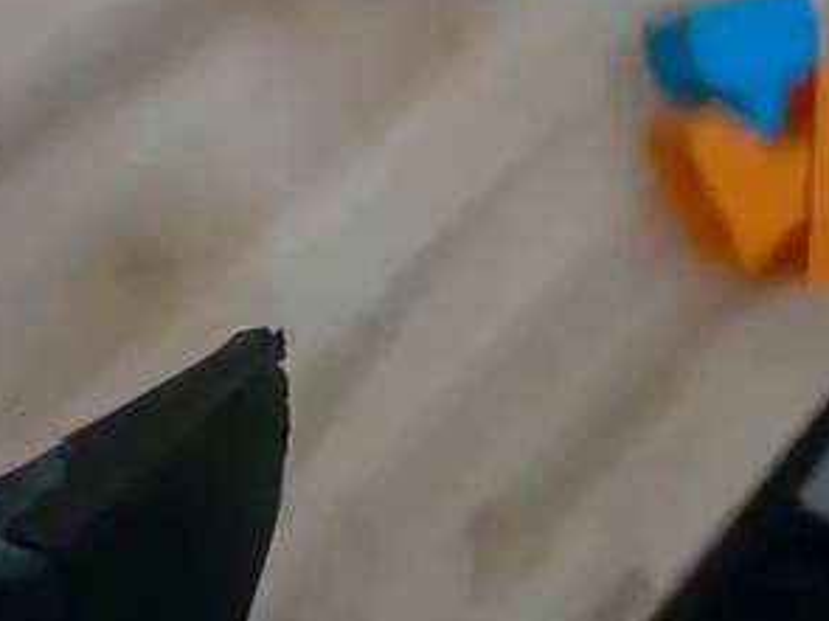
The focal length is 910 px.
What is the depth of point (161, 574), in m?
0.071
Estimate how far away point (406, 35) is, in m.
0.335
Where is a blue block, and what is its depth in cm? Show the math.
Pixel: (729, 51)
Endpoints: (661, 84), (815, 51)
Span in the image = sqrt((815 - 661)**2 + (84 - 51)**2) = 157 px
Physical span ~ 6.5 cm
Depth = focal length * physical span / span in the image = 910 * 6.5 / 157 = 37.7 cm
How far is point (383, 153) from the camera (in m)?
0.333
